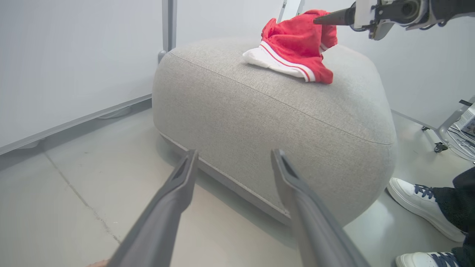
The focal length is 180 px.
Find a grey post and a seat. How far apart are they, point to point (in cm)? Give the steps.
Grey post: at (169, 26), depth ≈ 69.2 cm
Seat: at (278, 122), depth ≈ 31.7 cm
Gap across the image ≈ 50.5 cm
Depth gap = 69.2 − 31.7 = 37.5 cm
Distance = √(gap across the image² + depth gap²) = √(50.5² + 37.5²) = 62.9 cm
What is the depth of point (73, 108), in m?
0.54
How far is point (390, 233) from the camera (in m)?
0.54
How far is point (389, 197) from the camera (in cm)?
66.3
